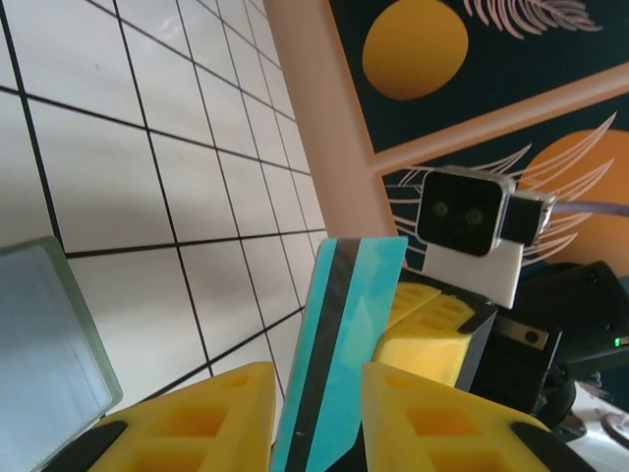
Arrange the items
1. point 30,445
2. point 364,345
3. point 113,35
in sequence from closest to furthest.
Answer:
point 364,345, point 30,445, point 113,35

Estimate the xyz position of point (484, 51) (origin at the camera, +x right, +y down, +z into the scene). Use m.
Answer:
(0.285, -0.310, 0.640)

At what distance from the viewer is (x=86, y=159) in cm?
25.8

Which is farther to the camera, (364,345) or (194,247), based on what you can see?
(194,247)

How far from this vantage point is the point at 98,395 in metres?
0.21

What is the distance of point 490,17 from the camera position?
0.63 meters

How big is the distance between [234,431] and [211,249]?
30.8 centimetres

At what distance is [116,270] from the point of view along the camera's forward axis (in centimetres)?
25.5

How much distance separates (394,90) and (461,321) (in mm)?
610

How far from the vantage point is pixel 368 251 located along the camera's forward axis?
0.12 m

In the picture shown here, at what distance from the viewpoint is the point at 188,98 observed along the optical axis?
0.39m

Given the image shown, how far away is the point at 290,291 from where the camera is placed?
48.4 cm

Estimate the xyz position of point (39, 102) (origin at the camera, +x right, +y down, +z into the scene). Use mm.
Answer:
(-168, -84, 237)

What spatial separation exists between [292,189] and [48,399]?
0.44 meters

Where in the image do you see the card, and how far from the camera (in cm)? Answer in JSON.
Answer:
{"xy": [349, 324], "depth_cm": 11.9}

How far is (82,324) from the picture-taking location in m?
0.22

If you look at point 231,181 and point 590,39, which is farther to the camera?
point 590,39

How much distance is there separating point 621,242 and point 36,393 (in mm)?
713
